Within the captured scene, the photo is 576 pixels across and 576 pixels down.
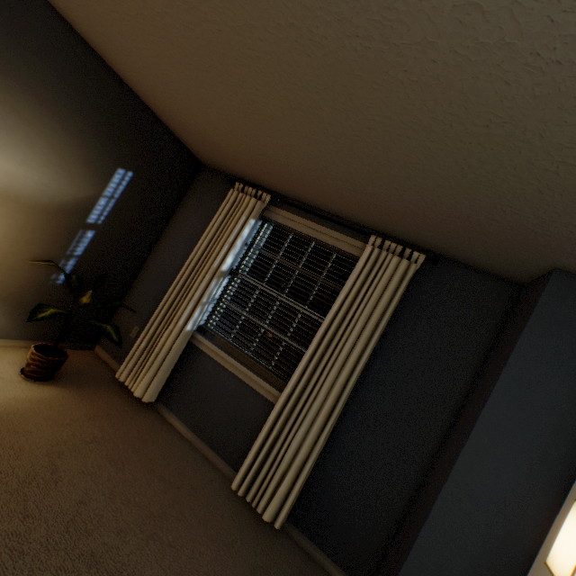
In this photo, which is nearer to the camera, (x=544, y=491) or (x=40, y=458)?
(x=544, y=491)

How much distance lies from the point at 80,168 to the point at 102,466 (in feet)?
7.55

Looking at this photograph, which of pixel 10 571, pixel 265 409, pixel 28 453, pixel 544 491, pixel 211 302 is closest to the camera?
pixel 10 571

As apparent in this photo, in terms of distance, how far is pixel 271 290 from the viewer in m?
2.80

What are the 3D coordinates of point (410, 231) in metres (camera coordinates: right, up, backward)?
(0.95, 0.44, -2.23)

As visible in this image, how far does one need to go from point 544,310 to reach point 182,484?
267 cm

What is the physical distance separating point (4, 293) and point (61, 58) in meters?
1.85

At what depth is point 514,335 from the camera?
1.76 m

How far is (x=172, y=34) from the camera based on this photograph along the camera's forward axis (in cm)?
154

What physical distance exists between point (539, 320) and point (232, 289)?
7.97 ft

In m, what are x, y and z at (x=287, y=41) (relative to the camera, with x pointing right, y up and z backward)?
(0.00, 1.03, -1.20)

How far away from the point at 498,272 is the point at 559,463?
1.20m

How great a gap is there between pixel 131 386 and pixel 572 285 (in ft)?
11.3

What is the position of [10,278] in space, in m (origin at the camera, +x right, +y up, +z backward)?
(-2.27, 0.08, -2.35)

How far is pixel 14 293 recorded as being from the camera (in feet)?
7.95

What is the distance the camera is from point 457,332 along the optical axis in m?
2.18

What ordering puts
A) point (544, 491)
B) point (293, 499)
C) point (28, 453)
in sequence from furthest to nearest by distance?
point (293, 499) → point (28, 453) → point (544, 491)

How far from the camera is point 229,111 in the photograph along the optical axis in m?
1.97

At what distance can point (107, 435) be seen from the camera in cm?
221

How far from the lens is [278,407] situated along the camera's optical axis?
88.4 inches

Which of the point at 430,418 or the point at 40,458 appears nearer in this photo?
the point at 40,458

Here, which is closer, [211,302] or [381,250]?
[381,250]

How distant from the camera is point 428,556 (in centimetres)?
157
